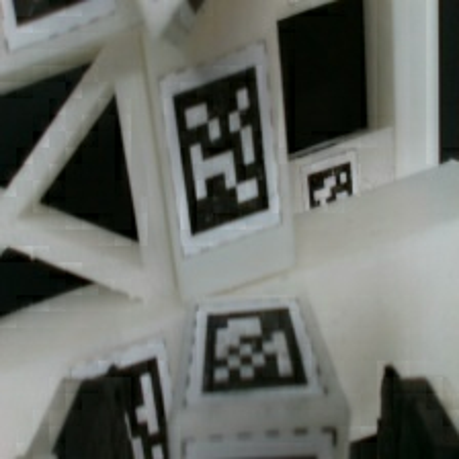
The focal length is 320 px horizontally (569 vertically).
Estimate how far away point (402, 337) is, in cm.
8.4
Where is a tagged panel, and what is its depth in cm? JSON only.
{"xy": [220, 148], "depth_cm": 7.8}
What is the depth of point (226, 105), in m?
0.076
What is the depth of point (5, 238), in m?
0.088
